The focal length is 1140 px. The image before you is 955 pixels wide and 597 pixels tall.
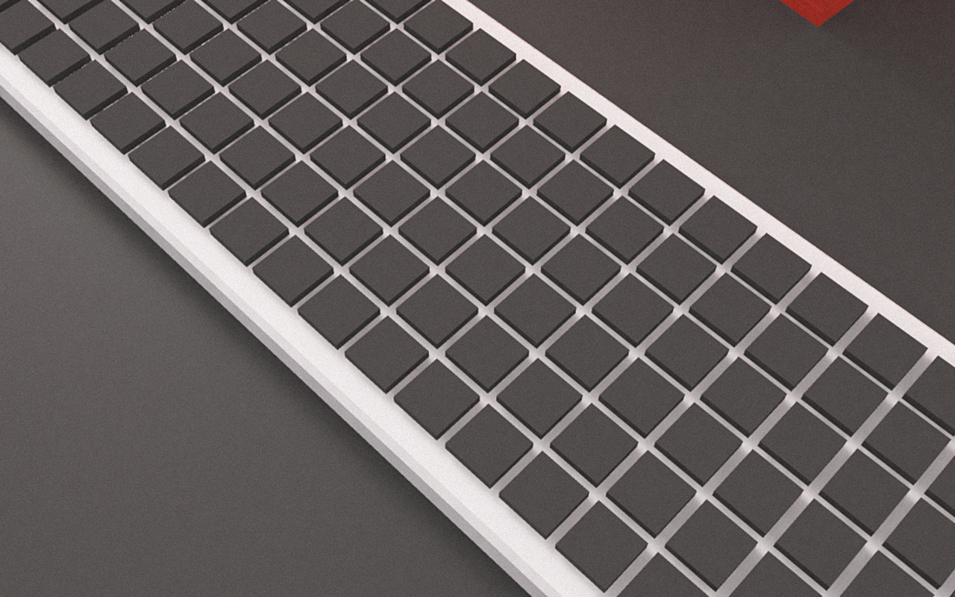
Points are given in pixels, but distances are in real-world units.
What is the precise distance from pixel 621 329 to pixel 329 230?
0.087 m

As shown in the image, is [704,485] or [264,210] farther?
[264,210]

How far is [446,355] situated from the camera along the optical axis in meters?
0.307

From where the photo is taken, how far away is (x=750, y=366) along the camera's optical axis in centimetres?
30.5

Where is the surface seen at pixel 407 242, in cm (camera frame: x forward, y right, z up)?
(32.8, -2.0, 1.6)

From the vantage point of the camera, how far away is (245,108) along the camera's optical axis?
1.158 ft

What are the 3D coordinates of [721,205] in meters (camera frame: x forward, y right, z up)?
(0.332, 0.071, 0.027)

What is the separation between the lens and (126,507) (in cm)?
29.9

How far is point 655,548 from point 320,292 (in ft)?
0.370

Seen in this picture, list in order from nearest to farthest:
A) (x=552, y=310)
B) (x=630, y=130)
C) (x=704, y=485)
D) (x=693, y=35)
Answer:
(x=704, y=485)
(x=552, y=310)
(x=630, y=130)
(x=693, y=35)

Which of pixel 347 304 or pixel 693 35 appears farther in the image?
pixel 693 35

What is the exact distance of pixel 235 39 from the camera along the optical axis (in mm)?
364

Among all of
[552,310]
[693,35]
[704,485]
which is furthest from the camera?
[693,35]

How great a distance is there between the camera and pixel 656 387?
301 millimetres

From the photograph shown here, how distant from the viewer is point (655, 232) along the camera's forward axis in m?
0.327

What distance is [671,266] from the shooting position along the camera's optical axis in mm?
321

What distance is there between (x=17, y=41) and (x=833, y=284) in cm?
26.0

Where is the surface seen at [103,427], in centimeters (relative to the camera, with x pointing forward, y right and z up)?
(31.1, -10.2, -3.5)

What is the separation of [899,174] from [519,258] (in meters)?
0.129

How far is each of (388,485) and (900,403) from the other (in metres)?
0.136

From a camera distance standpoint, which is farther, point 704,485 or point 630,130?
point 630,130

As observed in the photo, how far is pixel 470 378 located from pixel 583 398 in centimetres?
3.0

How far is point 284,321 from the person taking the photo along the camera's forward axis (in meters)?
0.313
